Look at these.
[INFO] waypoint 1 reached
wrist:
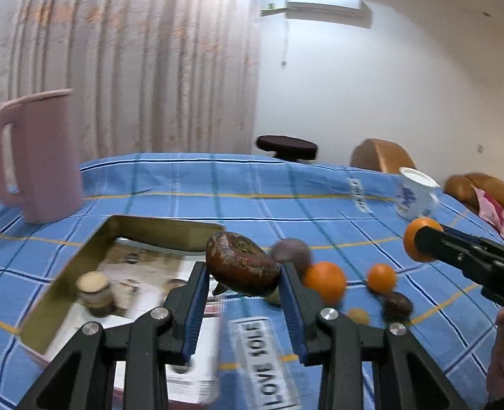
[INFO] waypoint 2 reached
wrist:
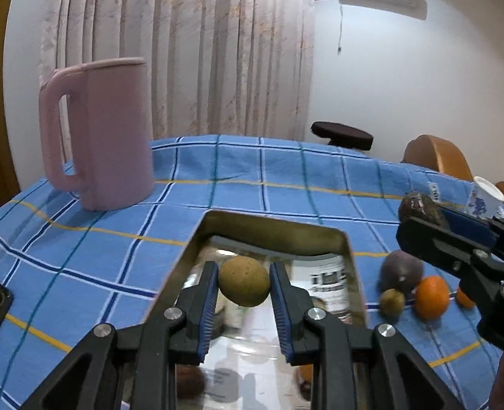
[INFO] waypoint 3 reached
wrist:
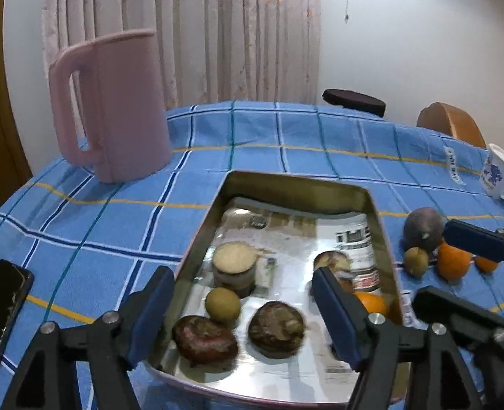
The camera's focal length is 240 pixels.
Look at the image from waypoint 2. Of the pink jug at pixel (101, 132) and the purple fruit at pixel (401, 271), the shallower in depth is the purple fruit.
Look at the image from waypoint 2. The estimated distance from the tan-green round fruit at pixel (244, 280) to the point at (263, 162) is 327 millimeters.
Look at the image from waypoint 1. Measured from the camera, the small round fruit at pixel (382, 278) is 234 millimeters away.
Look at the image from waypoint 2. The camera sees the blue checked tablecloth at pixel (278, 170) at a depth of 410 millimeters.
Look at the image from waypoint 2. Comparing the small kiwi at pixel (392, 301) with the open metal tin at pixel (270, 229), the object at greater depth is the open metal tin.
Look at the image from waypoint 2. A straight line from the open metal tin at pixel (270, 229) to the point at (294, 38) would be 2246 millimeters long.
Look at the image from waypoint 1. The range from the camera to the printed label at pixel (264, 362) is 158 millimeters.
